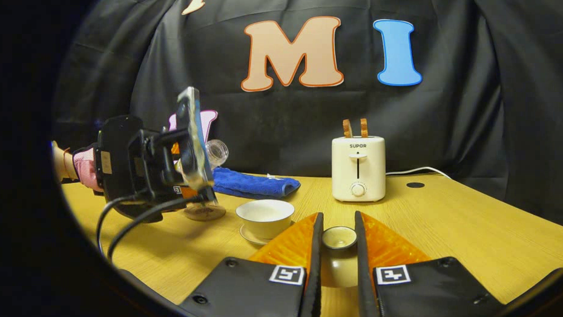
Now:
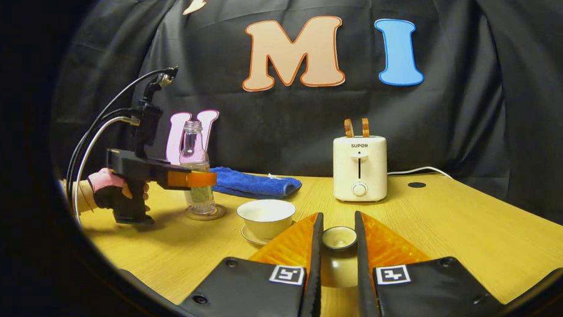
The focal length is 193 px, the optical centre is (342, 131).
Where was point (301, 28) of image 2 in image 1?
[300, 29]
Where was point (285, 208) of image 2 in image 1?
[284, 208]
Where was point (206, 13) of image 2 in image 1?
[205, 13]
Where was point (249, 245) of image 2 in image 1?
[248, 245]
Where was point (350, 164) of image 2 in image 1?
[348, 164]
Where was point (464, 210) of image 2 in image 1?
[463, 210]
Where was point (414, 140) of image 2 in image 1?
[412, 141]
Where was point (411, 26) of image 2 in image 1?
[410, 27]
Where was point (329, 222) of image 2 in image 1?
[329, 222]
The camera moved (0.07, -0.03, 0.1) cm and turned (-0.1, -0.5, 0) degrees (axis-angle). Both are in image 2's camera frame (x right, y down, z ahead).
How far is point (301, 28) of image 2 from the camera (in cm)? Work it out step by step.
Same point in image 1: (300, 29)
Lens distortion: too large to triangulate
Depth by eye ≈ 68.1 cm
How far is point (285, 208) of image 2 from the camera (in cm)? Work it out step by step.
Same point in image 1: (284, 208)
Lens distortion: too large to triangulate
Depth by eye ≈ 26.5 cm
